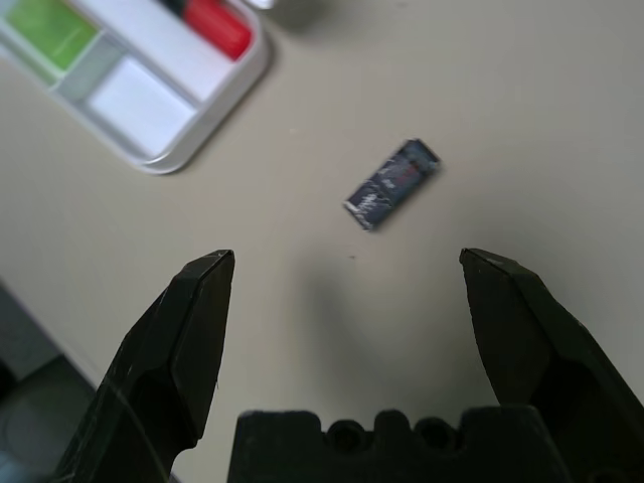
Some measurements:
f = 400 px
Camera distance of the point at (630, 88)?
roughly 6.6 inches
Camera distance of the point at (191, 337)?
roughly 3.4 inches
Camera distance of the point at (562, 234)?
roughly 6.5 inches
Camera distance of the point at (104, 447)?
roughly 2.4 inches
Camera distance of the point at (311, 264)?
roughly 6.9 inches
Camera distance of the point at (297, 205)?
roughly 7.0 inches
